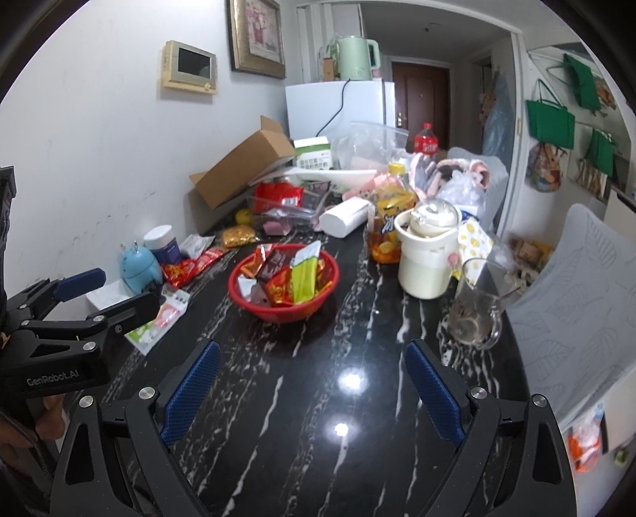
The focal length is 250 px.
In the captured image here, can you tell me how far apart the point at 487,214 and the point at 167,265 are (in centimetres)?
80.4

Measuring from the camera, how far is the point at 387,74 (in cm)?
268.2

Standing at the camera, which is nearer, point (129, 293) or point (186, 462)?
point (186, 462)

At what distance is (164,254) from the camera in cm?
48.1

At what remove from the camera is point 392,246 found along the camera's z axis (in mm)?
459

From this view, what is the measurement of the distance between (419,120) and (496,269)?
3.792m

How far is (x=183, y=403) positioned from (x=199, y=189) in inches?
24.10

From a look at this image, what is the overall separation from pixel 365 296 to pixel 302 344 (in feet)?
0.470

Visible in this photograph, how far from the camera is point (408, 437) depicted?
0.717 feet

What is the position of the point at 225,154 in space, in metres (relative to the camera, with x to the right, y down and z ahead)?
(-0.301, -0.401, 0.736)

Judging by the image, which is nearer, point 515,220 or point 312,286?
point 312,286

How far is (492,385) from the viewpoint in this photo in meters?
0.245

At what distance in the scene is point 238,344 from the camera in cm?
35.3

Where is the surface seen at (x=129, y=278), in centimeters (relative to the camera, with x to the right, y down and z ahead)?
(-37.5, 1.5, 39.9)

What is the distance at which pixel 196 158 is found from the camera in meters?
0.611

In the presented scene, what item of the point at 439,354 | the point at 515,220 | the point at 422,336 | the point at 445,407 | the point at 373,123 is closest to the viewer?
the point at 445,407

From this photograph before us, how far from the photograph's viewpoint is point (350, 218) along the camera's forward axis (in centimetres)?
56.7

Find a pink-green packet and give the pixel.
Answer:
[158,324]
